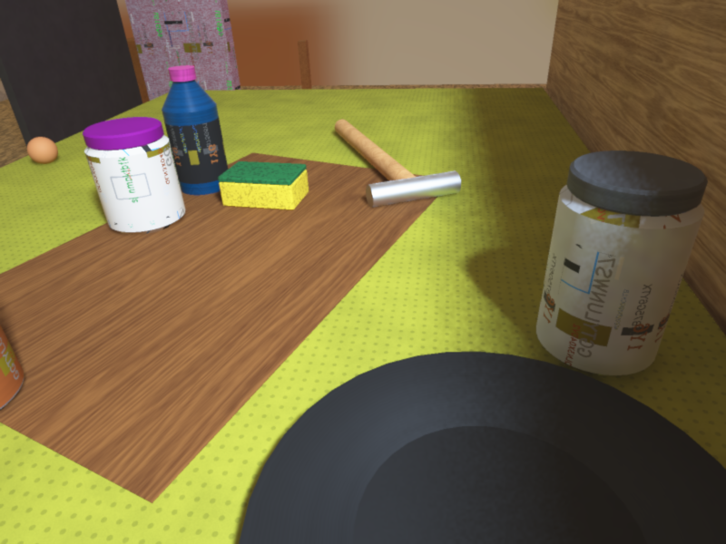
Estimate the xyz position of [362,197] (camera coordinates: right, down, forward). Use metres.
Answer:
(-0.001, -0.091, 0.614)

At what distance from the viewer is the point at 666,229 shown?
0.275 meters

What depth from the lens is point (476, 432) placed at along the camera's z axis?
0.296m

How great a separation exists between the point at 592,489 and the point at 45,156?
82.2 centimetres

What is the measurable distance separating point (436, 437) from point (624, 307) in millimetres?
136

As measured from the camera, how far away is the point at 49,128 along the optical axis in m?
1.948

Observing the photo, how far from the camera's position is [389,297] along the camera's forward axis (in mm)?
426

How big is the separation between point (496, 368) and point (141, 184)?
1.305 ft

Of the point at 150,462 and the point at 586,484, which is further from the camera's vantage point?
the point at 150,462

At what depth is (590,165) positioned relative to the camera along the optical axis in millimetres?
305

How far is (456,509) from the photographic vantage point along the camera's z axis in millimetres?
254

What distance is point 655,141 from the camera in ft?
1.730

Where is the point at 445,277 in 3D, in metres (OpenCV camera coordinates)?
(0.073, 0.005, 0.450)

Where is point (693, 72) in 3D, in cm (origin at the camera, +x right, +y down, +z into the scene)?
(29.6, -17.9, 45.3)

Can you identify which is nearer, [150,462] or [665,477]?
[665,477]

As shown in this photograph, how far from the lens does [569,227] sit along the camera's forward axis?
30.5cm

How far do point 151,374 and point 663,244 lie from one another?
33.5 centimetres

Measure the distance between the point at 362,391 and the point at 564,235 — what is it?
0.157 metres

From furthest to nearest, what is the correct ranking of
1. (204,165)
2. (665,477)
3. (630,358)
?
(204,165)
(630,358)
(665,477)

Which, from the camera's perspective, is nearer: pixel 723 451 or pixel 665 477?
pixel 665 477

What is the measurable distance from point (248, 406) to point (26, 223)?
1.421 ft

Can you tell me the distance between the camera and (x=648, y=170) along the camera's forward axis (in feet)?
0.965

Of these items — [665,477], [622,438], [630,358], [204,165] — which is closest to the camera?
[665,477]
